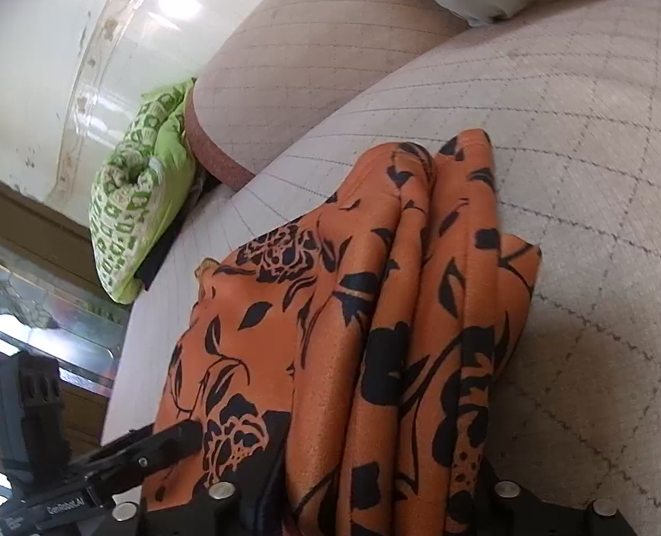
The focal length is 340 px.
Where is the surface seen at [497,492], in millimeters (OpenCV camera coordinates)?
(41, 53, 63)

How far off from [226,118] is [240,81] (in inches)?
2.75

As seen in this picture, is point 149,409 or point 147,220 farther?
point 147,220

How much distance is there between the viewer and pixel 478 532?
0.054 metres

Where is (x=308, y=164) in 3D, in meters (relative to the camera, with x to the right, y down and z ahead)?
(-0.024, -0.110, 0.352)

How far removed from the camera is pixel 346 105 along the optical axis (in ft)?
1.369

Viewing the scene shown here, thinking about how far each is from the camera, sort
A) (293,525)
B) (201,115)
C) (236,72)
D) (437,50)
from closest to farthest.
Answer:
(293,525) < (437,50) < (236,72) < (201,115)

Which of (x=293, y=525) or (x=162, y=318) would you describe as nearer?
(x=293, y=525)

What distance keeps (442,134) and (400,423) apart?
19.1 cm

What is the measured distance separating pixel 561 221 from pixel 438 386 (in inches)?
3.64

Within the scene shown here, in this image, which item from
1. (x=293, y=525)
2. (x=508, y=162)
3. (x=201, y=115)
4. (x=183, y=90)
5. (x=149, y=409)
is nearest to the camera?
(x=293, y=525)

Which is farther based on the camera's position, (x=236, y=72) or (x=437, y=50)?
(x=236, y=72)

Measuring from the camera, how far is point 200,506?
0.206 ft

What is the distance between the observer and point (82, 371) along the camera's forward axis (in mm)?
987

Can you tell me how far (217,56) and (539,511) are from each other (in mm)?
674

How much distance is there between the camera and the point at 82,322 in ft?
3.458

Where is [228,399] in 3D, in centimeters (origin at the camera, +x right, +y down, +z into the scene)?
(-4.8, 5.9, 14.5)

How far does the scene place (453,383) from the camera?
0.078 metres

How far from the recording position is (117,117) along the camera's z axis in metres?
0.839

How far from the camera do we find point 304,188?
0.323 metres

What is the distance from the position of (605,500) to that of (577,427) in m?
0.030

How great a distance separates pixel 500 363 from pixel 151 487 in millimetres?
194

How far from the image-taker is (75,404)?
912 mm
